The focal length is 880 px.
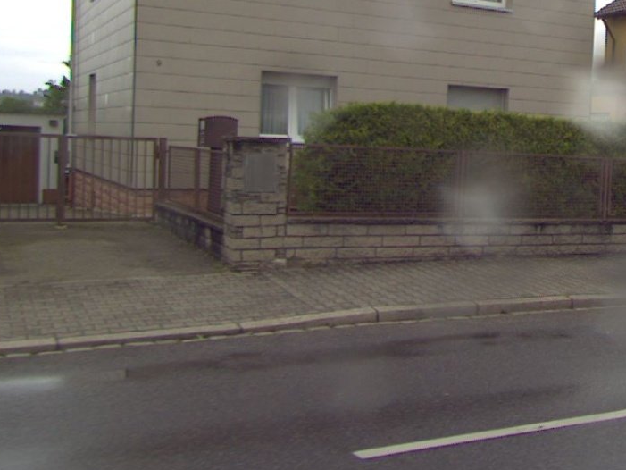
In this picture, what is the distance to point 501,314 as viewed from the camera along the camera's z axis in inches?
326

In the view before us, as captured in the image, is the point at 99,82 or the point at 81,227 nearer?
the point at 81,227

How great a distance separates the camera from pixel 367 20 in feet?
54.4

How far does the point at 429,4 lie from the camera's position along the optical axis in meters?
17.0

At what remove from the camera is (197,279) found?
9.37m

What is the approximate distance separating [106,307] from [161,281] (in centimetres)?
109

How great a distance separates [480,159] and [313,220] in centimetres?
270

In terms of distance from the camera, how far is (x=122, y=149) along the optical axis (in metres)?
13.6

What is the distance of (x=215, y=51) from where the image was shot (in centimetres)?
1562

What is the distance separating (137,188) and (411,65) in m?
5.53

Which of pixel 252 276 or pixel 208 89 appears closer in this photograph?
pixel 252 276

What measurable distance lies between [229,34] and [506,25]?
5812mm

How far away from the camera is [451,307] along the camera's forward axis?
8492 mm

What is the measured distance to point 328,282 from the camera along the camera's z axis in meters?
9.28

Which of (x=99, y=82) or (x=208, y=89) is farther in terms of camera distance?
(x=99, y=82)

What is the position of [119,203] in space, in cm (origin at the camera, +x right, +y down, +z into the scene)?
(-333, -56, 1629)

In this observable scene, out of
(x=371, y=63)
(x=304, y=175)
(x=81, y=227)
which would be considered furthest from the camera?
(x=371, y=63)

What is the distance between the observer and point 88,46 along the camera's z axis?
19.7 meters

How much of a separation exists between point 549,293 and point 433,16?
9334mm

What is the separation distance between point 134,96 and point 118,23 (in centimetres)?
159

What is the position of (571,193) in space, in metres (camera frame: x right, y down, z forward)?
(3.72, -0.56, 12.29)

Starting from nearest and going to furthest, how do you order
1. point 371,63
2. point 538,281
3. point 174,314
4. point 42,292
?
1. point 174,314
2. point 42,292
3. point 538,281
4. point 371,63

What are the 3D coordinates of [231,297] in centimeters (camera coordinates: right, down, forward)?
(-73, 55, 857)
